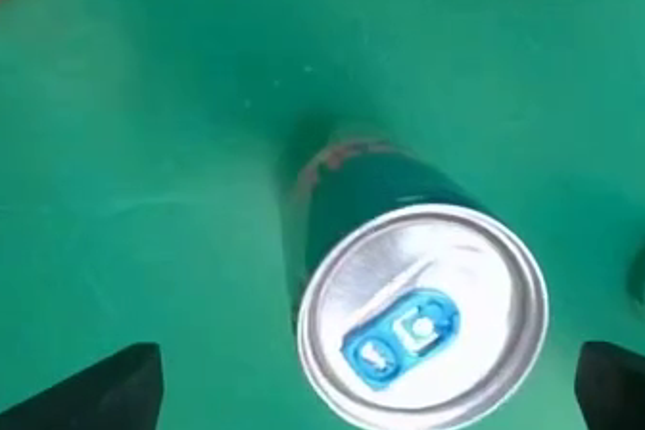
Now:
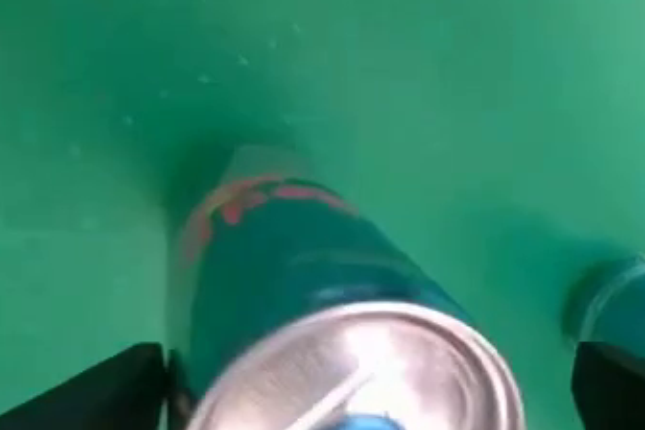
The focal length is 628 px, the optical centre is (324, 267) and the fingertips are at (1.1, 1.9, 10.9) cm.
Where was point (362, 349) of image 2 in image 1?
[427, 240]
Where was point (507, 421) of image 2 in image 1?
[536, 302]
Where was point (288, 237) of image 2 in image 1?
[377, 174]
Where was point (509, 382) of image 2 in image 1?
[537, 274]
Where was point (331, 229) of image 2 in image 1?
[409, 168]
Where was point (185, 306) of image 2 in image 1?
[300, 226]
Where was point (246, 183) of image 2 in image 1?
[344, 144]
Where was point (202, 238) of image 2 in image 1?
[311, 182]
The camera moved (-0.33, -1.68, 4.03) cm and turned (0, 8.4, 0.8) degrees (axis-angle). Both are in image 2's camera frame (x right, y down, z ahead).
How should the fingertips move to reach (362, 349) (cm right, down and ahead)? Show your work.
Match in image 1: (427, 240)
Lens distortion: small
Corrected for the turn = (427, 240) rotated by (0, -8.4, -0.8) degrees = (334, 240)
Parallax in y = 240 - 349 = -109 px
Pixels from centre = 240 - 267 = -27 px
Depth = (focal length · move down - pixels from centre · move ahead) / parallax = (628 · (-1.68) - (-27) · 4.03) / (-109) = (-1055.04 - (-108.81)) / (-109) = -946.23 / (-109) = 8.7 cm
Right of the camera = (x - centre x) · depth / focal length = (362 - 324) · 8.7 / 628 = 0.5 cm
Down from the camera = (y - centre y) · depth / focal length = (349 - 267) · 8.7 / 628 = 1.1 cm
Offset = (right, down, depth) - fingertips = (0.5, 1.1, 8.7) - (1.1, 1.9, 10.9) = (-0.6, -0.8, -2.2) cm
Between the fingers? maybe
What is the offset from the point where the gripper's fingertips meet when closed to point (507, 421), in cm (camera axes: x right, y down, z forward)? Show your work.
Match in image 1: (536, 302)
Lens distortion: small
Corrected for the turn = (536, 302) rotated by (0, -8.4, -0.8) degrees = (438, 298)
Parallax in y = 298 - 421 = -123 px
Pixels from centre = 298 - 267 = 31 px
Depth = (focal length · move down - pixels from centre · move ahead) / parallax = (628 · (-1.68) - 31 · 4.03) / (-123) = (-1055.04 - 124.93) / (-123) = -1179.97 / (-123) = 9.6 cm
Right of the camera = (x - centre x) · depth / focal length = (507 - 324) · 9.6 / 628 = 2.8 cm
Down from the camera = (y - centre y) · depth / focal length = (421 - 267) · 9.6 / 628 = 2.4 cm
Offset = (right, down, depth) - fingertips = (2.8, 2.4, 9.6) - (1.1, 1.9, 10.9) = (1.7, 0.5, -1.3) cm
Between the fingers? yes
